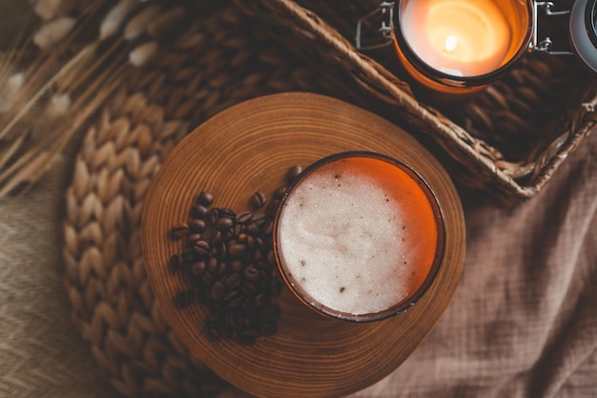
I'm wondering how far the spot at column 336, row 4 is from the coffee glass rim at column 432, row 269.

They're about 17.6 centimeters apart.

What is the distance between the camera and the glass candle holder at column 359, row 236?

Maybe 42.2 centimeters.

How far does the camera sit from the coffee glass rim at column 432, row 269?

Looks like 41.6 centimeters.

